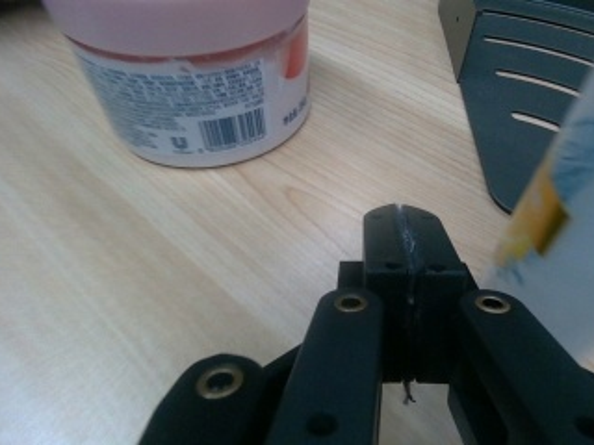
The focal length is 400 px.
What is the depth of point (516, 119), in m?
0.205
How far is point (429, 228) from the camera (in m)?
0.096
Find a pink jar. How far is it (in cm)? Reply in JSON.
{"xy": [195, 63], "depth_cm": 13.5}
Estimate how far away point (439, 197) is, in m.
0.167
